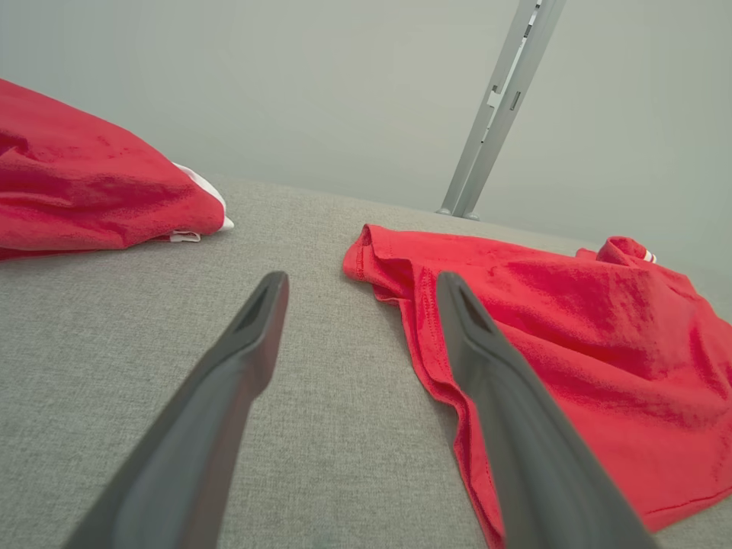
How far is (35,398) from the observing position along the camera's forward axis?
0.175m

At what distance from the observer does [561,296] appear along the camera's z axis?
291 millimetres

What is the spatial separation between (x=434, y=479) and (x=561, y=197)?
2.605ft

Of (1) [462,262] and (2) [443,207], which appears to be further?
(2) [443,207]

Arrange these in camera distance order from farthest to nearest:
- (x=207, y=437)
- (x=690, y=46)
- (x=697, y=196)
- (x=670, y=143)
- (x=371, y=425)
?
1. (x=697, y=196)
2. (x=670, y=143)
3. (x=690, y=46)
4. (x=371, y=425)
5. (x=207, y=437)

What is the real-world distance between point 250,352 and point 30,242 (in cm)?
23.6

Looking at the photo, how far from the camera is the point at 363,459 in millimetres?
195

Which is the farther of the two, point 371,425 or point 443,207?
point 443,207

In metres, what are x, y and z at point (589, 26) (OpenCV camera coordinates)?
(0.391, -0.434, 0.637)

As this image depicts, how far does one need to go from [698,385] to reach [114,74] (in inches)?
33.64

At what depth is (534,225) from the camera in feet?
2.836

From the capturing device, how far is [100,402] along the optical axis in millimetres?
183

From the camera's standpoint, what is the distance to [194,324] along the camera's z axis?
0.232 metres

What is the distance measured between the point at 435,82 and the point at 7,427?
71.6 cm

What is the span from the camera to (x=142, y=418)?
0.598 ft

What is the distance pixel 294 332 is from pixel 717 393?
301mm

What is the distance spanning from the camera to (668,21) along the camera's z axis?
0.637 metres

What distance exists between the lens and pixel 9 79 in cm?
57.7

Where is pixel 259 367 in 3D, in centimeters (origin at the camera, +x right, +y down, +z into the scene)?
(-2.3, 2.0, 8.1)

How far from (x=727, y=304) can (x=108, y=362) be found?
65.4 cm

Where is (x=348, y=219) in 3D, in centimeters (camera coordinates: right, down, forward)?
(-1.8, -5.8, 39.5)

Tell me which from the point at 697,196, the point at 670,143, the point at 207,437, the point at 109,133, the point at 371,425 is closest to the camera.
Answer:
the point at 207,437

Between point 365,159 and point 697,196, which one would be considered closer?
point 365,159
